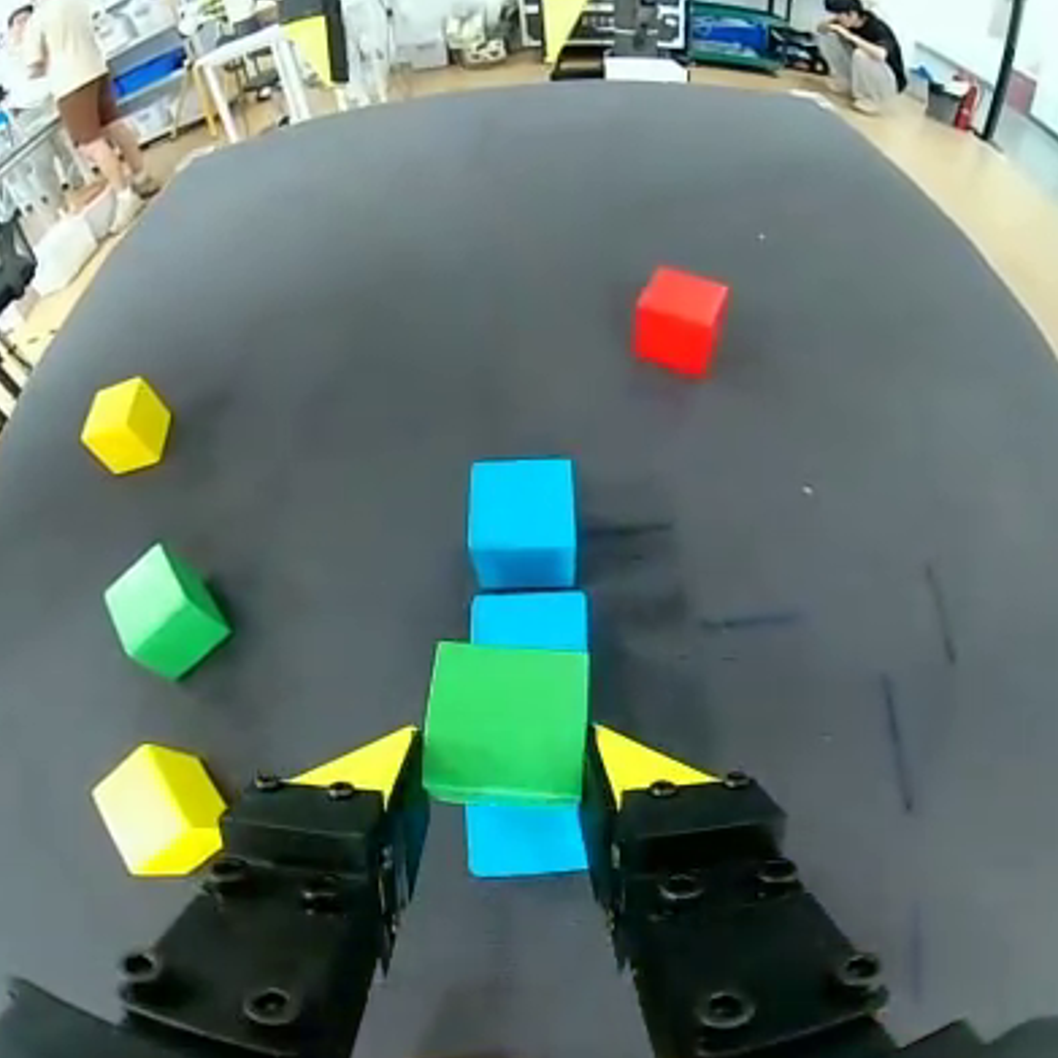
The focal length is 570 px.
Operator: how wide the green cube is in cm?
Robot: Around 3.0 cm across.
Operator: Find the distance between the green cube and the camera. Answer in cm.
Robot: The camera is 9.9 cm from the green cube.
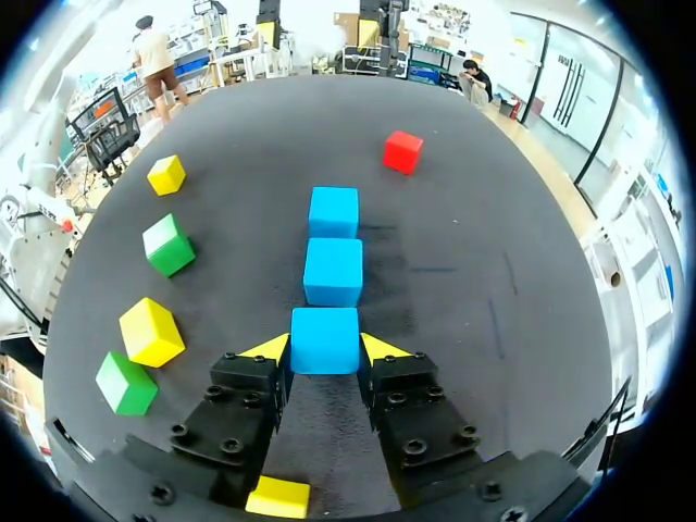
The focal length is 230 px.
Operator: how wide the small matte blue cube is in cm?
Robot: Around 2.9 cm across.
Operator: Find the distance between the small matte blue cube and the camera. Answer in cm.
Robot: The camera is 9.5 cm from the small matte blue cube.
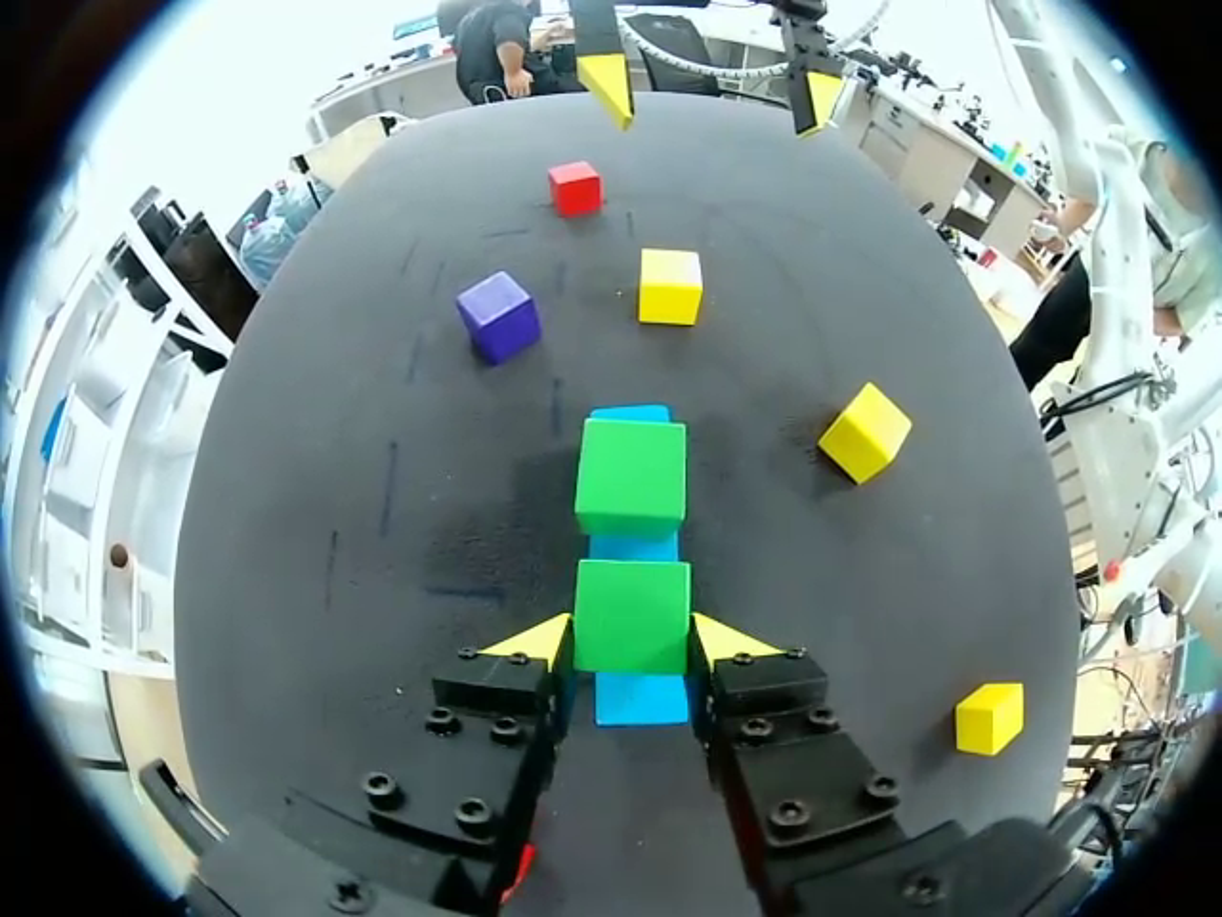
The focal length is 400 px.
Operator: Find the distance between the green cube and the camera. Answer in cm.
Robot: The camera is 9.6 cm from the green cube.
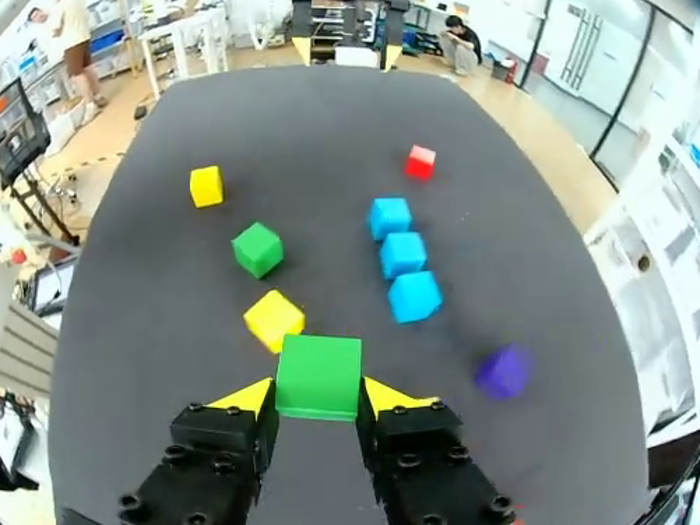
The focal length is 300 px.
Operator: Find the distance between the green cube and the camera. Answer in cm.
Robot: The camera is 10.0 cm from the green cube.
